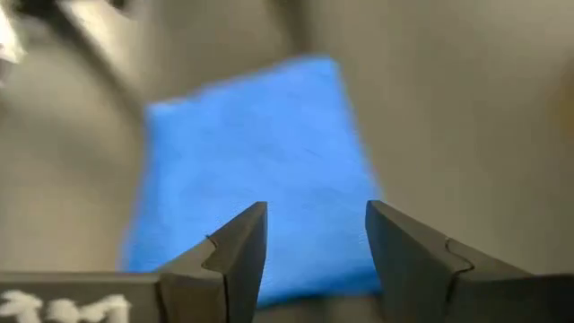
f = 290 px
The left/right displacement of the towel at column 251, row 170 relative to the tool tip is 0.035 meters left.
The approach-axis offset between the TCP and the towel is 0.079 meters.
